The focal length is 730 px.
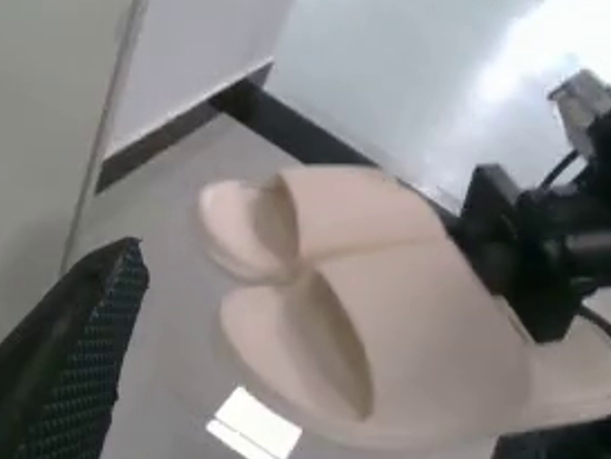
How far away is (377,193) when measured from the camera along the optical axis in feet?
1.29

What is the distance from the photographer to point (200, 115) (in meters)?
1.64

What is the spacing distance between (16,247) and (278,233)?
0.19m

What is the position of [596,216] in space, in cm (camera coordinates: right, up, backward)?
(14.6, 0.7, -36.1)

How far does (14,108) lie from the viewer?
0.41m

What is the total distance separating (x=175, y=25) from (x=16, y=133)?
0.94m

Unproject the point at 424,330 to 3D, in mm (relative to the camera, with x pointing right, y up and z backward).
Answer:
(54, -47, -331)

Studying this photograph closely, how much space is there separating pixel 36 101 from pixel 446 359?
26.5 cm

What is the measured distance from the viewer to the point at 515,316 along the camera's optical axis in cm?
36.8

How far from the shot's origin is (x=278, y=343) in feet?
1.07

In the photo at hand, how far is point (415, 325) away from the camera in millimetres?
332

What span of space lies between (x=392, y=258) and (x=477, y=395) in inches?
3.07

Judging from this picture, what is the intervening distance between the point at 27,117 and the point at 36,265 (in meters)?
0.12

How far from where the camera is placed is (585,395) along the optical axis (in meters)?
0.35

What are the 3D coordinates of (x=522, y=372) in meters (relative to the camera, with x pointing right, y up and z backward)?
(0.102, -0.068, -0.336)

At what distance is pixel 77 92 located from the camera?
0.46m

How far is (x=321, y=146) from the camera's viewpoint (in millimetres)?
1770
